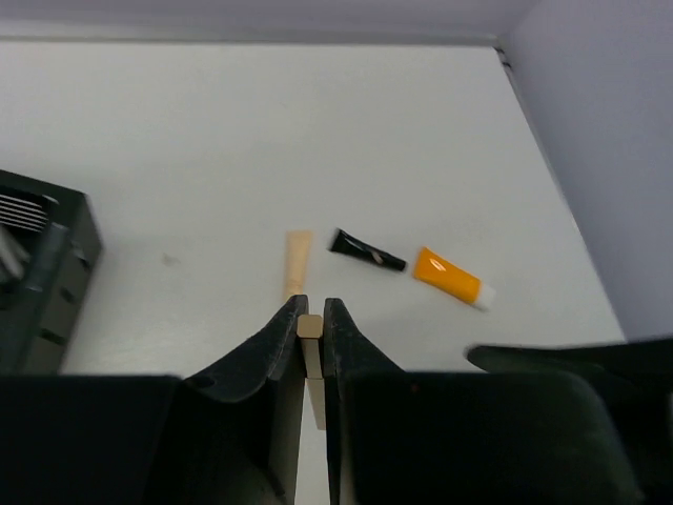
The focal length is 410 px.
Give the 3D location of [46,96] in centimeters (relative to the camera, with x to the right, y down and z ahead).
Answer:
(-28.6, -16.2, 40.6)

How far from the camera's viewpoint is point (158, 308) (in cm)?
39.3

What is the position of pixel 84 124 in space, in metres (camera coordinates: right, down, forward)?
(-0.252, -0.136, 0.413)

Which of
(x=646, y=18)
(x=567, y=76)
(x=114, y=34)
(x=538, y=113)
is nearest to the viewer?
(x=114, y=34)

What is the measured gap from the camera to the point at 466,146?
62.4 centimetres

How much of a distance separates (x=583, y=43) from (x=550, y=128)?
5.37 inches

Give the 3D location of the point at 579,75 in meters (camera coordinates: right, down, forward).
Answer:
(0.405, -0.300, 0.665)

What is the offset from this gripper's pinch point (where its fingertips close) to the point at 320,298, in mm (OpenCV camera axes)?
(-8, 27, 312)

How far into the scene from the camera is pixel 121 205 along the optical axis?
0.41 m

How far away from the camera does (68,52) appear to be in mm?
426

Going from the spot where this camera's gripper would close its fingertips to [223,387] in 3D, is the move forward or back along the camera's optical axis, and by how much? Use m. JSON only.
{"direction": "back", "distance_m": 0.079}

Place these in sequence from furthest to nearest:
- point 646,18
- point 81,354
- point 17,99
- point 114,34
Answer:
point 646,18
point 114,34
point 17,99
point 81,354

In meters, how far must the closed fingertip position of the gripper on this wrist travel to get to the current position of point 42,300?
0.20

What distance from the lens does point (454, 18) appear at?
2.165 ft

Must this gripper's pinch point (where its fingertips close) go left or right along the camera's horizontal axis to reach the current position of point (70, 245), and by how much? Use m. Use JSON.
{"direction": "left", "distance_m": 0.169}

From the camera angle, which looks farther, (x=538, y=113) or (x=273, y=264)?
(x=538, y=113)

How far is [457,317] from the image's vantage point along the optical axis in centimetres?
52.7

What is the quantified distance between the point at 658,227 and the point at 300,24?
0.61 m

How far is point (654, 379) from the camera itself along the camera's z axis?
178 millimetres

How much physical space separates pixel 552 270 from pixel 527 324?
0.11 m

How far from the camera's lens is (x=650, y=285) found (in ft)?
2.10

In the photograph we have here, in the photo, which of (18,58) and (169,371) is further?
(18,58)

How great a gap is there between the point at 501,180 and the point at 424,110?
0.16 m

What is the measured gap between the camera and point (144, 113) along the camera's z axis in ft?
1.45

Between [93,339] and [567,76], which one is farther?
[567,76]

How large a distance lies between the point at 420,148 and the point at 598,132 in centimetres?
32.0

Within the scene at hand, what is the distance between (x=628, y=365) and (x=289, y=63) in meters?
0.50
